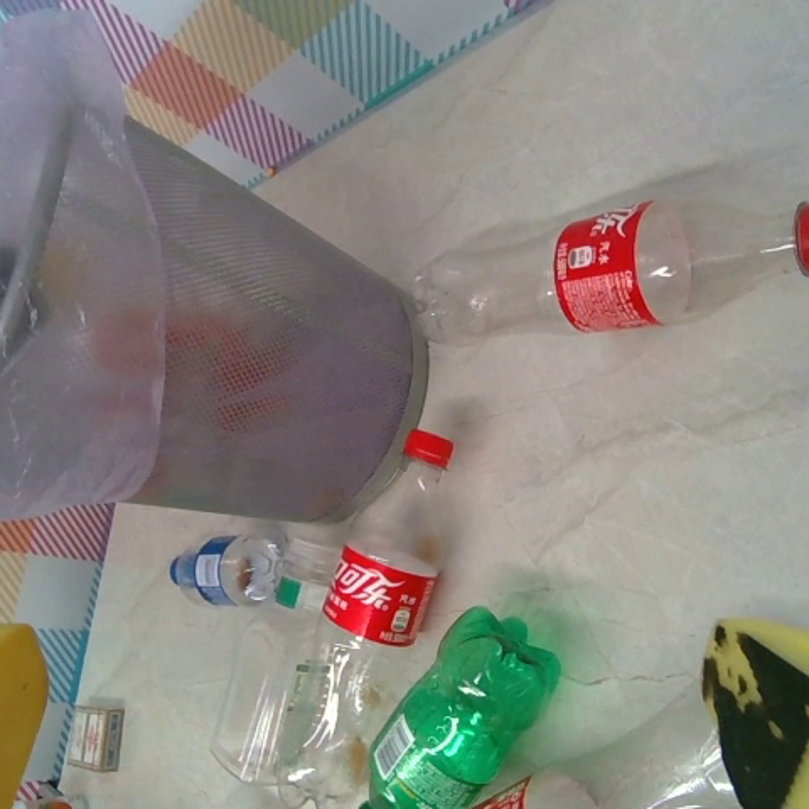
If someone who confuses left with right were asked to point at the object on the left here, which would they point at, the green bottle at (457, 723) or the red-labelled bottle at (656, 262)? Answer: the red-labelled bottle
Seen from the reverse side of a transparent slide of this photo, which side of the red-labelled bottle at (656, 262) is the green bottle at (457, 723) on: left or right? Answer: right
